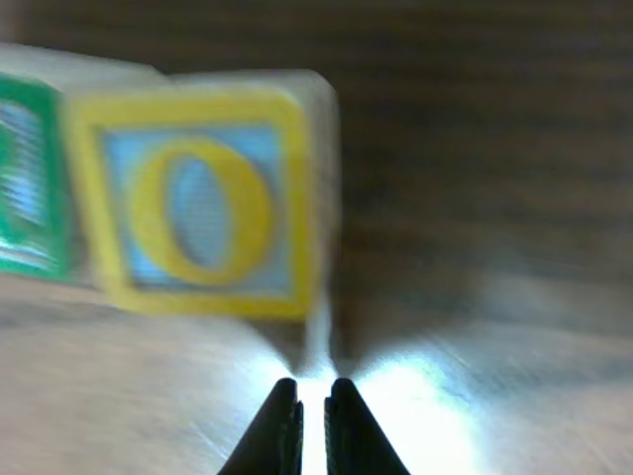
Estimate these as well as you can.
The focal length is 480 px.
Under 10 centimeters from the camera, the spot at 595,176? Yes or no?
Yes
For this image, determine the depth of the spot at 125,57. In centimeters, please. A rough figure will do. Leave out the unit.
8
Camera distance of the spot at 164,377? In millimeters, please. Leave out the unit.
109
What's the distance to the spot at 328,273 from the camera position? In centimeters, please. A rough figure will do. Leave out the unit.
9
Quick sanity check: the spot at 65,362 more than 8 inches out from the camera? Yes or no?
No
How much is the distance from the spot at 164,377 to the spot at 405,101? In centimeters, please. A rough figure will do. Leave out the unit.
8
